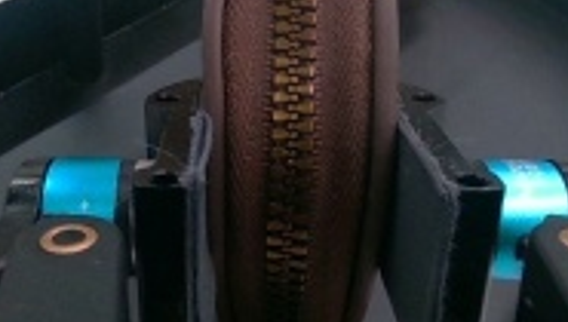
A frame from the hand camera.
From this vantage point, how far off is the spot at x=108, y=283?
~6.4 centimetres
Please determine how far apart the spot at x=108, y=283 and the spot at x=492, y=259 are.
~4.4 centimetres
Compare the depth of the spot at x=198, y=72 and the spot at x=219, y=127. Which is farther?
the spot at x=198, y=72
